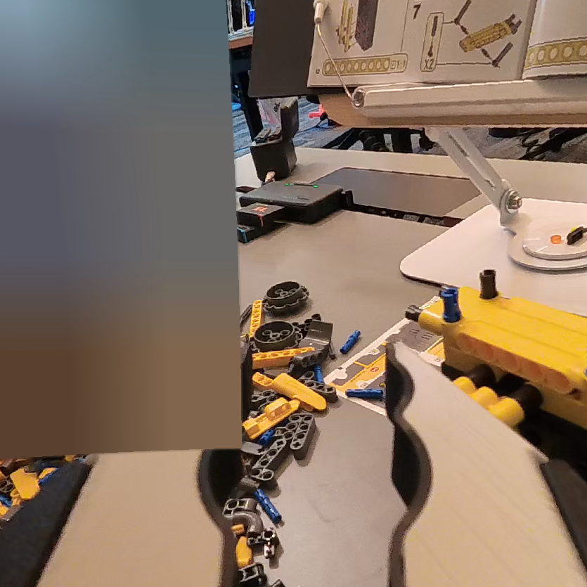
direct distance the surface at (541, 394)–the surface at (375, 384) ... 0.21 m
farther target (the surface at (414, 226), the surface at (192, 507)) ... the surface at (414, 226)
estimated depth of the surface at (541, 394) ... 0.15 m
